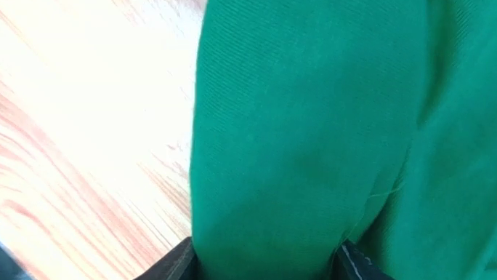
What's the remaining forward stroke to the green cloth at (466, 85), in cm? roughly 3.1cm
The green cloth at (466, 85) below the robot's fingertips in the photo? no
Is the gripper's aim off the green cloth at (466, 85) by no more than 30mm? no
